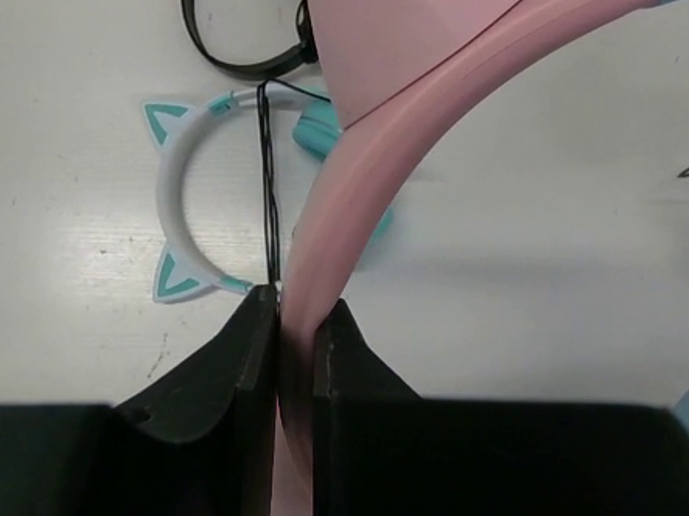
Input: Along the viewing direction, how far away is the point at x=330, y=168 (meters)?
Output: 0.114
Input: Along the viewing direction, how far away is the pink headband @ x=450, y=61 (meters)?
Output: 0.098
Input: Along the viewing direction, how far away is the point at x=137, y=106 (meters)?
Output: 0.532
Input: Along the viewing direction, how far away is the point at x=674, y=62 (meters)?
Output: 0.576
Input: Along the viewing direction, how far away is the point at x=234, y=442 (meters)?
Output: 0.082
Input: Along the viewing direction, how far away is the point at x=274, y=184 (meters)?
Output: 0.533
